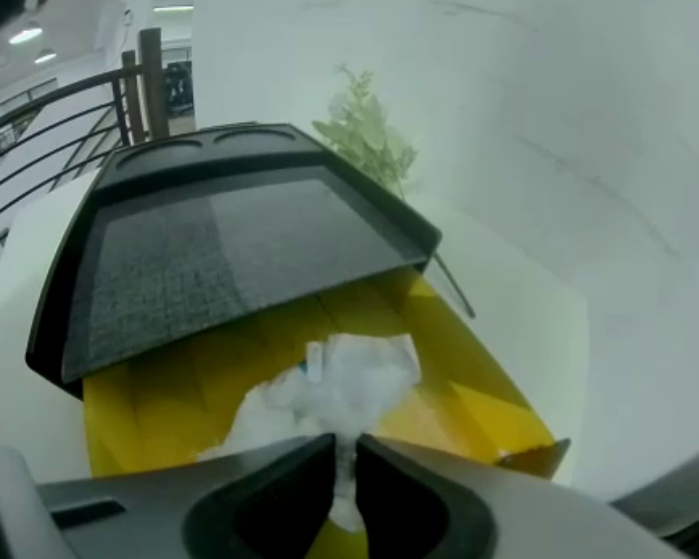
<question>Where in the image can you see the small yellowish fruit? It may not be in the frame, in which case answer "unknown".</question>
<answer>unknown</answer>
<question>Find the white wad. Give the pixel, then the depth in millimeters. It may not be in the frame, in which case answer "unknown".</question>
<answer>343,377, 111 millimetres</answer>
